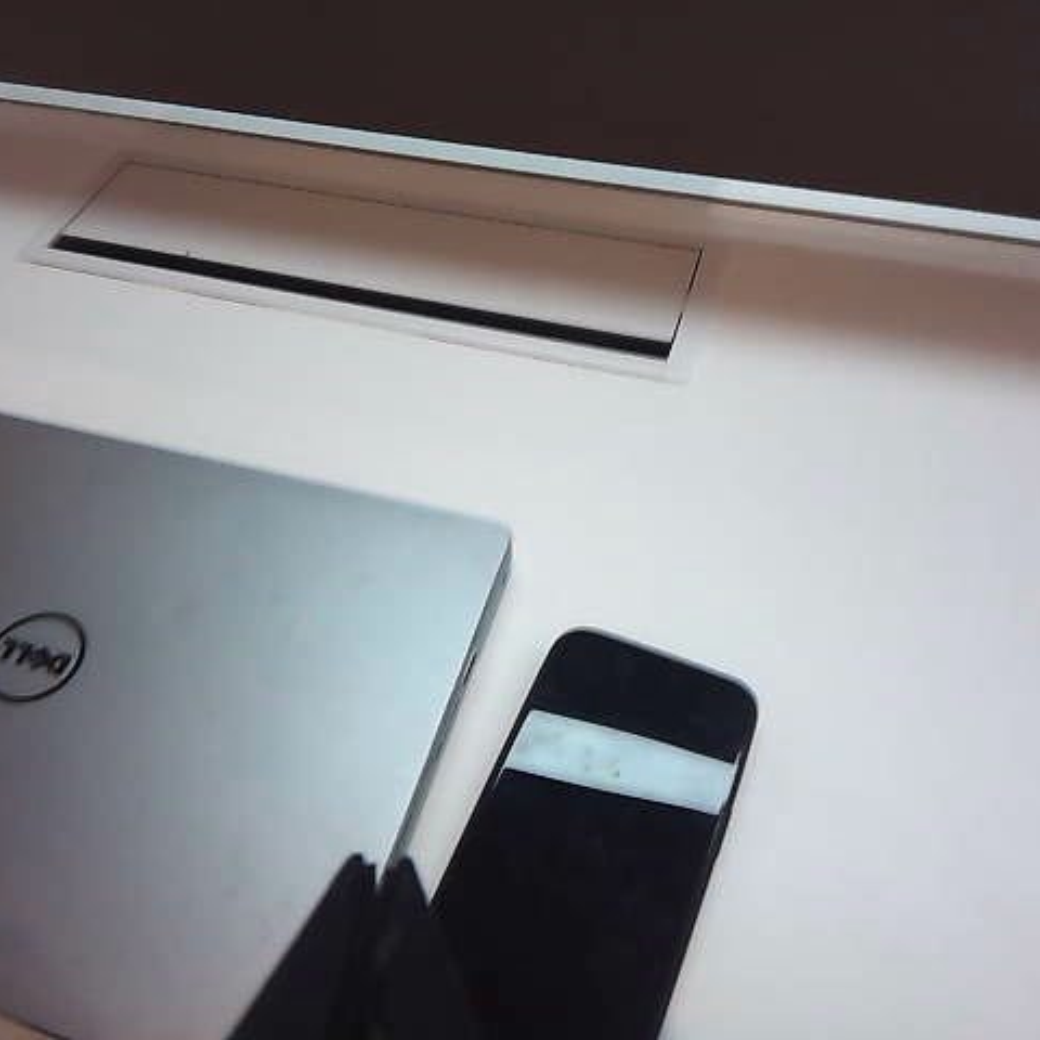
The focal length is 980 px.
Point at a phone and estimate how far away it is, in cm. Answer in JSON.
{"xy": [573, 887], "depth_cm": 32.7}
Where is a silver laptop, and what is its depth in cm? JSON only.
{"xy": [157, 681], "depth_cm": 37.6}
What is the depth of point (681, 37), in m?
0.505
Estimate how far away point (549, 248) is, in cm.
56.8
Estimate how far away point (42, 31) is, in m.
0.636
